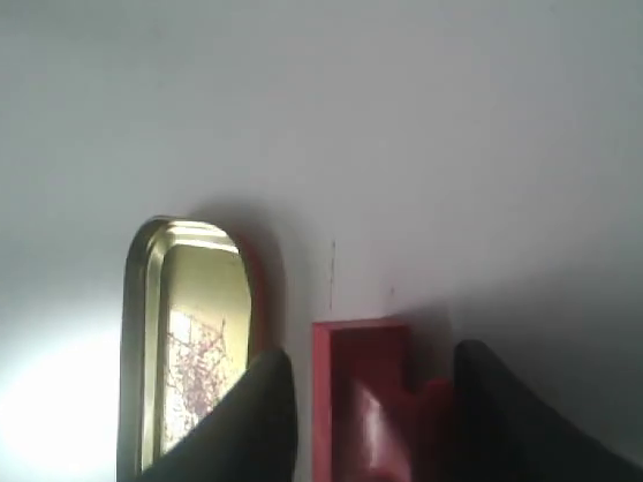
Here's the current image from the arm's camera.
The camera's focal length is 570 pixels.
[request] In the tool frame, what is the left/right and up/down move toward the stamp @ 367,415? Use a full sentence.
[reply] For the TCP to aim directly at the stamp @ 367,415, the required in-plane correction is 0.2 cm to the right and 0.1 cm down.
